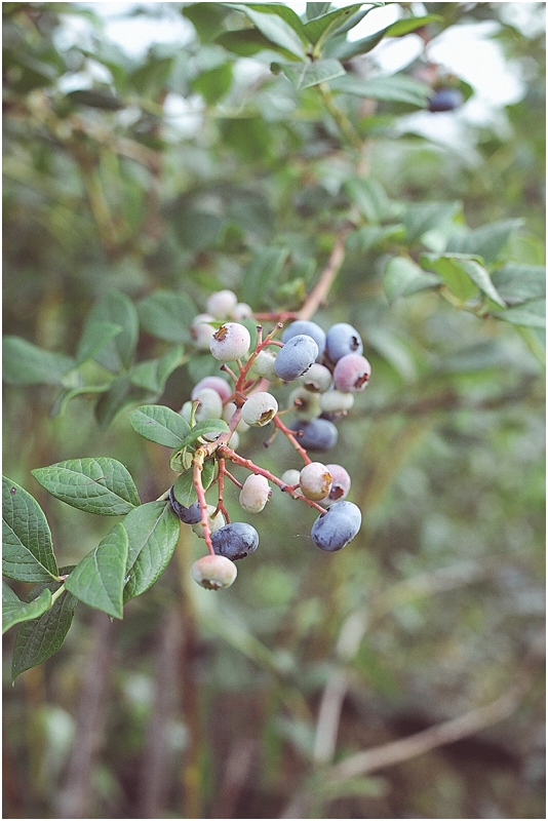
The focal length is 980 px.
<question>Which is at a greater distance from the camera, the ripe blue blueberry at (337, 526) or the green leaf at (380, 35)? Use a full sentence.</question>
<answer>Out of the ripe blue blueberry at (337, 526) and the green leaf at (380, 35), the one further from the camera is the green leaf.</answer>
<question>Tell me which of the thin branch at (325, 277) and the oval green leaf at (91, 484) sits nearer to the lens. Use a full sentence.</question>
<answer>Measured from the camera, the closer of the thin branch at (325, 277) and the oval green leaf at (91, 484) is the oval green leaf.</answer>
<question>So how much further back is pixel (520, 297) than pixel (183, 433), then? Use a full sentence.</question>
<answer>The depth of pixel (520, 297) minus the depth of pixel (183, 433) comes out to 7.9 centimetres.</answer>
